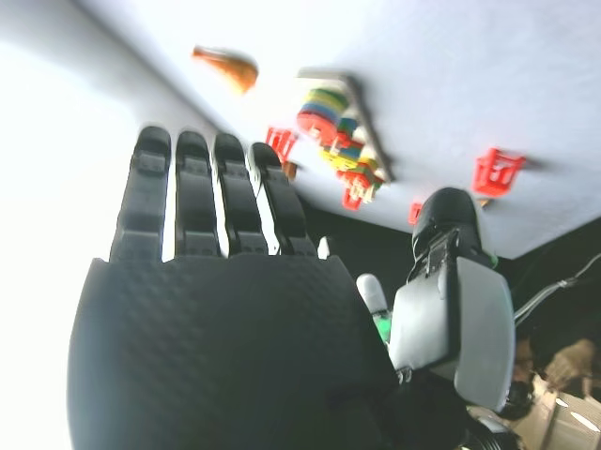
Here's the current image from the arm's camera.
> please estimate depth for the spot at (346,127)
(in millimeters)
347
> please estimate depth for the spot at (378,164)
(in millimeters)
447
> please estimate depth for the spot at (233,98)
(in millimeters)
427
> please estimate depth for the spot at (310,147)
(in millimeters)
487
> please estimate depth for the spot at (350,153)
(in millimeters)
388
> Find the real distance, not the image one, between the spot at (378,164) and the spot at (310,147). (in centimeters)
11.6
